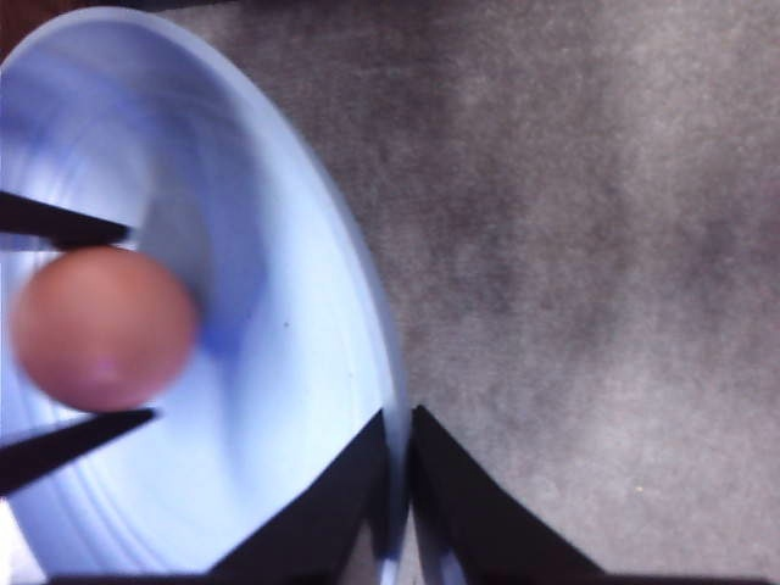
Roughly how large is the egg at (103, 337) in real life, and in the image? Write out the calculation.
Real size ≈ 4.6 cm
Edges: (103, 246), (103, 411)
Size in pixels = 411 − 246 = 165 px
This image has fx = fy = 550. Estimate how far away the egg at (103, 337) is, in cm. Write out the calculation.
Depth = focal length × real size / size in pixels = 550 × 4.6 / 165 = 15.3 cm
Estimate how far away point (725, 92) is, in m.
0.142
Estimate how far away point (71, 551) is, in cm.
18.0
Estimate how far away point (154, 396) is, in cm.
16.1
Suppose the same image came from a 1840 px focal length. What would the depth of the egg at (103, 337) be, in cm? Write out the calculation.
Depth = focal length × real size / size in pixels = 1840 × 4.6 / 165 = 51.3 cm
